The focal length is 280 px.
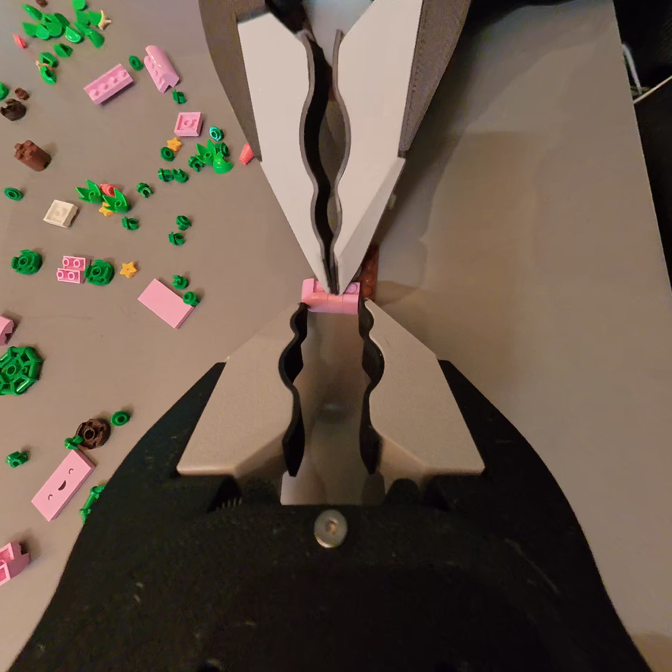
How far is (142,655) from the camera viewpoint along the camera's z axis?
0.04 meters

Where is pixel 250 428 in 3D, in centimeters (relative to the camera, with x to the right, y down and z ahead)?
(-2.2, 2.4, 7.2)

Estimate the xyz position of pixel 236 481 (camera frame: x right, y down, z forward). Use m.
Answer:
(-0.022, 0.032, 0.063)

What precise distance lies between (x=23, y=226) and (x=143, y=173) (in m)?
0.09

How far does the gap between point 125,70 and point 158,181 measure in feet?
0.32

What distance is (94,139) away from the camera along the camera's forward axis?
202mm

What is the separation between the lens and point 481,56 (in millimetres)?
180

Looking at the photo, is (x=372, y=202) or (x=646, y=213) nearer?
(x=372, y=202)

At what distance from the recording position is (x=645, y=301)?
0.14 metres

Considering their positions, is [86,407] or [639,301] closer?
[639,301]

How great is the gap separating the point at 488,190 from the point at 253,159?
0.477ft

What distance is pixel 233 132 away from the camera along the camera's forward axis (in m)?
0.19

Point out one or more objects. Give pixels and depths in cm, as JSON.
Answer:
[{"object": "table", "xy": [509, 254], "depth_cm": 15.1}, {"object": "pink block", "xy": [329, 300], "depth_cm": 14.9}]

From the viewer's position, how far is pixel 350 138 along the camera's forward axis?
0.10m

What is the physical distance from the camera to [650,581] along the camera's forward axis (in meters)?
0.11

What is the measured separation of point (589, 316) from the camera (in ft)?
0.46

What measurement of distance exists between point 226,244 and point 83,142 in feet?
0.48

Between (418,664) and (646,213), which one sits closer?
(418,664)
